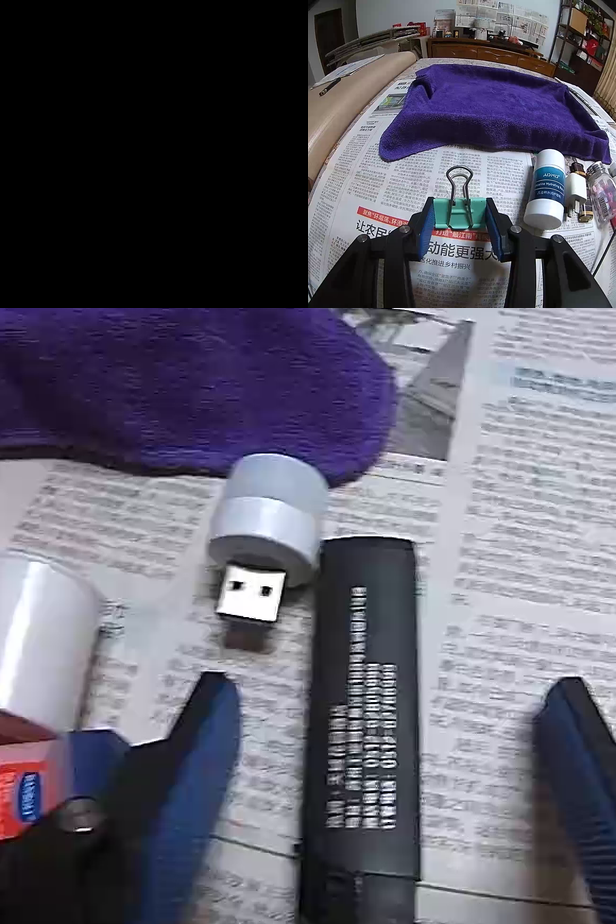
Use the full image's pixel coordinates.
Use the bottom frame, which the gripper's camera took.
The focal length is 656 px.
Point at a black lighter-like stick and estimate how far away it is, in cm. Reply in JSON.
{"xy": [364, 735], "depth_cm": 11.1}
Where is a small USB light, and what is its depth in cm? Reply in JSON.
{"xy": [269, 521], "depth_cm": 12.5}
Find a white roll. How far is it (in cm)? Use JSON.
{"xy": [24, 639], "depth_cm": 10.5}
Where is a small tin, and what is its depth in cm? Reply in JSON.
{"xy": [8, 793], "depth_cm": 9.4}
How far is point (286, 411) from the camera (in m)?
0.158
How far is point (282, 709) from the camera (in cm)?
12.5
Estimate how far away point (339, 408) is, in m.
0.159
